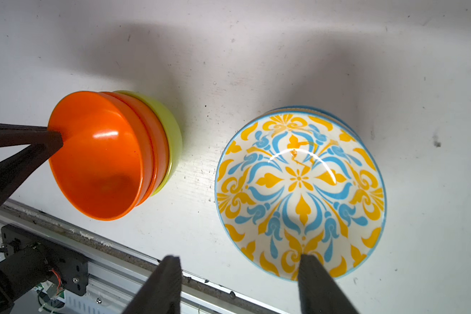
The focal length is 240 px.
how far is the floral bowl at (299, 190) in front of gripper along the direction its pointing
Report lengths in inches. 4.3 inches
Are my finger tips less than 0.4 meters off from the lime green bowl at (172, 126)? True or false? true
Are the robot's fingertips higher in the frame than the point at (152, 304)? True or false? true
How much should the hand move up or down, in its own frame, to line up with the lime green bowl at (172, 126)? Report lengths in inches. 1.1 inches down
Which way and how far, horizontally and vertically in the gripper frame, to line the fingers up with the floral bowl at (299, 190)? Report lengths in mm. 54 millimeters right, 54 millimeters down
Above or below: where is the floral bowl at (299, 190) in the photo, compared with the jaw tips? above
